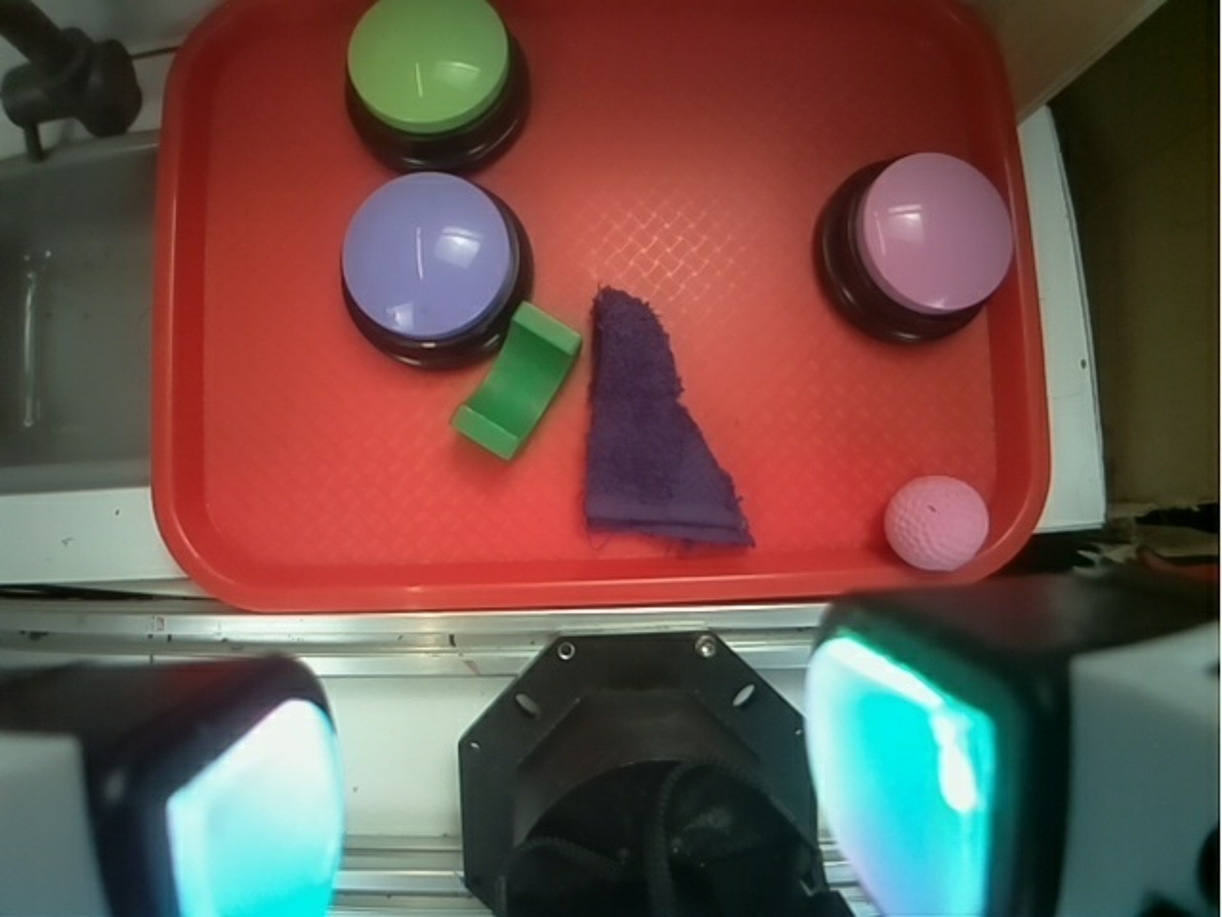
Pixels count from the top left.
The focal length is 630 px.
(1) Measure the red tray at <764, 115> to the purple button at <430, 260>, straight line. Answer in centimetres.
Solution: 17.7
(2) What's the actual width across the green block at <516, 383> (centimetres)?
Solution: 3.1
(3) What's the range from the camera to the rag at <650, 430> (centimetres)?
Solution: 27.7
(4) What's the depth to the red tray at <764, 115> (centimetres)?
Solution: 29.6
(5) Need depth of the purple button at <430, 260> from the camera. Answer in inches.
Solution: 10.2
